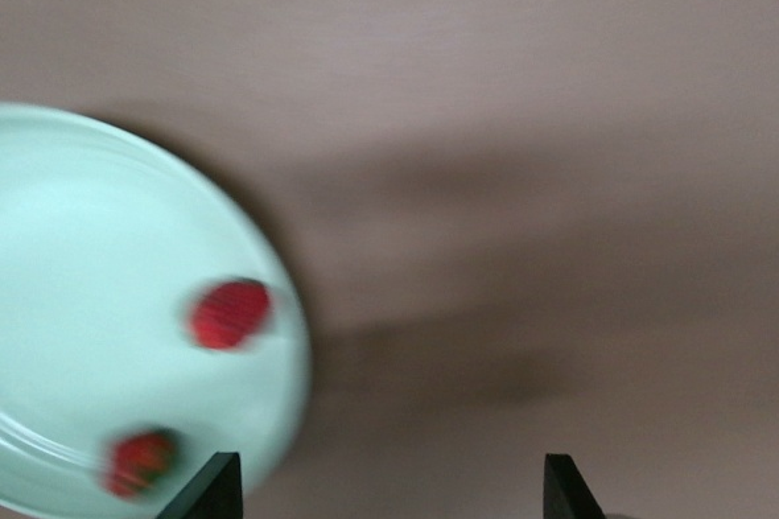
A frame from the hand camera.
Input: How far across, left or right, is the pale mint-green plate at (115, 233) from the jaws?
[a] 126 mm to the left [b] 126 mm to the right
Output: a
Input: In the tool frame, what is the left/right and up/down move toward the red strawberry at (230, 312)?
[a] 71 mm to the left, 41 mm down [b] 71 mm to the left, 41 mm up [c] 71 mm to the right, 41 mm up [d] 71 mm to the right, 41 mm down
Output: b
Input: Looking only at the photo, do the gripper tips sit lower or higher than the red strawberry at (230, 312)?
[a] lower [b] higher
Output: a
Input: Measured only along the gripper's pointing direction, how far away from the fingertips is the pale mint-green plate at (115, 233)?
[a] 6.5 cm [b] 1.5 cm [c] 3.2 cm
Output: a
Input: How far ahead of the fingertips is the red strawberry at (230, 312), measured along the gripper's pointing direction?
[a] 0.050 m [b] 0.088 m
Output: a
